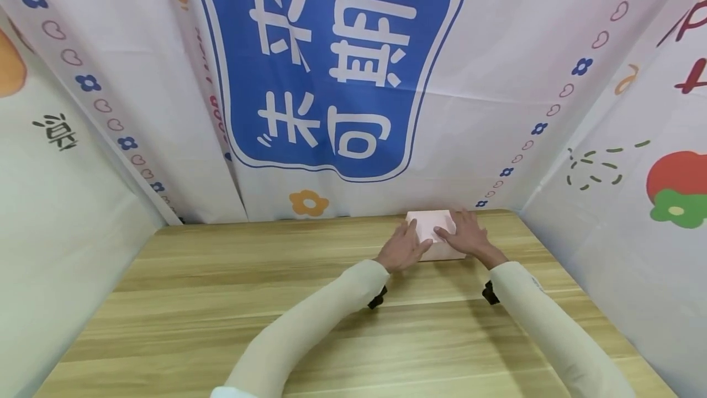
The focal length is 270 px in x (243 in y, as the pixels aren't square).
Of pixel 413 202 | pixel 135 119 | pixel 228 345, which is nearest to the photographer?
pixel 228 345

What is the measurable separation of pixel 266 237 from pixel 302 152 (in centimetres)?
26.5

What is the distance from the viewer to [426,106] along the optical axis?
0.51 meters

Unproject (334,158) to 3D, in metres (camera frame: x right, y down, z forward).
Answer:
(-0.062, -0.104, 0.600)

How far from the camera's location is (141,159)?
23.94 inches

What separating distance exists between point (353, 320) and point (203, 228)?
0.49 meters

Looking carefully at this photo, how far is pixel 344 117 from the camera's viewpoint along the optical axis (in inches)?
19.91

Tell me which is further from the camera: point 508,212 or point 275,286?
point 508,212

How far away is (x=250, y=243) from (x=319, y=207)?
199mm

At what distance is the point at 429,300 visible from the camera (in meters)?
0.55

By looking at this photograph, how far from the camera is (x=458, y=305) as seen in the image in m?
0.54

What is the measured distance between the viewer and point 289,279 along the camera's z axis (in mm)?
581

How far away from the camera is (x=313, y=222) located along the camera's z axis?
733 millimetres

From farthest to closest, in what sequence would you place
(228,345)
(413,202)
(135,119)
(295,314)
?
(413,202), (135,119), (228,345), (295,314)

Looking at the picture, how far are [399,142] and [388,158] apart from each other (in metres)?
0.04

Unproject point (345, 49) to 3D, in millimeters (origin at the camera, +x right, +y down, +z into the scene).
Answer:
(-27, -272, 431)

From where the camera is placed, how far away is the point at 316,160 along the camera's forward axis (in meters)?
0.61

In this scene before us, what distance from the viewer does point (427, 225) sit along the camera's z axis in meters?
0.63

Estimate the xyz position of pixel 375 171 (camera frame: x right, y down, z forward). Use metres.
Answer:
(0.032, -0.073, 0.611)

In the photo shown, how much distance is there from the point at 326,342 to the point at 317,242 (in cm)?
26.0

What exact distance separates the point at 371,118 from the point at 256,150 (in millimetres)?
271

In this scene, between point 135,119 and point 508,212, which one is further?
point 508,212

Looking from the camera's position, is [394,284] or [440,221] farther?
[440,221]
